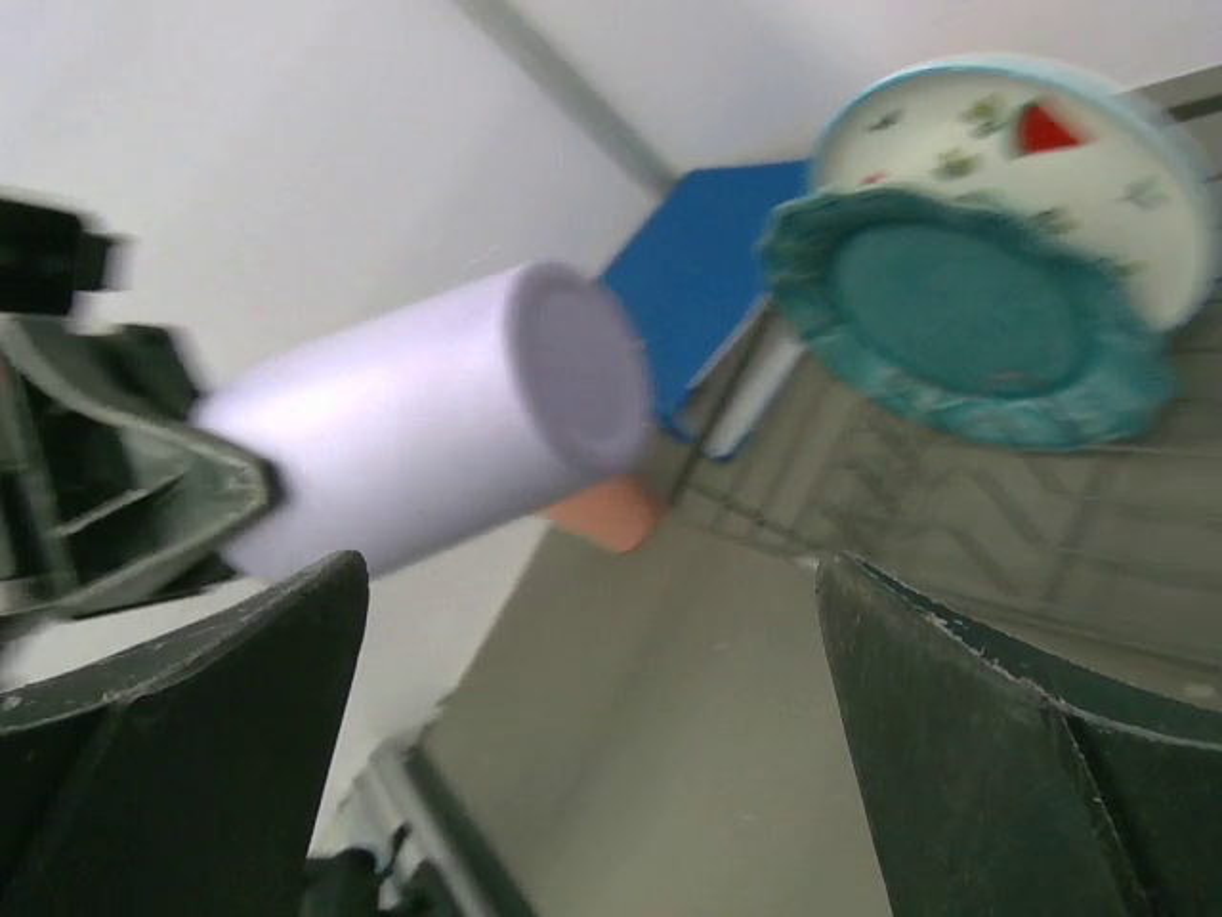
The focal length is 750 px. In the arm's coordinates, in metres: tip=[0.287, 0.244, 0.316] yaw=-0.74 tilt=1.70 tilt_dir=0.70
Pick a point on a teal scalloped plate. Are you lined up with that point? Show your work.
Teal scalloped plate: pixel (999, 335)
Going straight down, the gripper lands: below the image
Gap right in the image ≈ 0.092 m
Gap up in the image ≈ 0.227 m
Image right, in the arm's axes = (cos(yaw), sin(yaw)) = (cos(-0.74), sin(-0.74)) = (0.738, -0.674)
Image up, in the arm's axes = (-sin(yaw), cos(yaw)) = (0.674, 0.738)
Move = gap right × image right + gap up × image up = 0.092 × (0.738, -0.674) + 0.227 × (0.674, 0.738) = (0.221, 0.106) m
Goal = tip + move = (0.287, 0.244) + (0.221, 0.106) = (0.508, 0.350) m
Distance to move = √(0.221² + 0.106²) = 0.245 m
Lined up (within 0.02 m)? 0.245 ≥ 0.02, so no
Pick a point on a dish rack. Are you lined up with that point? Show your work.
Dish rack: pixel (1096, 543)
Going straight down, the gripper lands: below the image
Gap right in the image ≈ 0.072 m
Gap up in the image ≈ 0.160 m
Image right, in the arm's axes = (cos(yaw), sin(yaw)) = (cos(-0.74), sin(-0.74)) = (0.738, -0.674)
Image up, in the arm's axes = (-sin(yaw), cos(yaw)) = (0.674, 0.738)
Move = gap right × image right + gap up × image up = 0.072 × (0.738, -0.674) + 0.160 × (0.674, 0.738) = (0.161, 0.070) m
Goal = tip + move = (0.287, 0.244) + (0.161, 0.070) = (0.448, 0.314) m
Distance to move = √(0.161² + 0.070²) = 0.176 m
Lined up (within 0.02 m)? 0.176 ≥ 0.02, so no
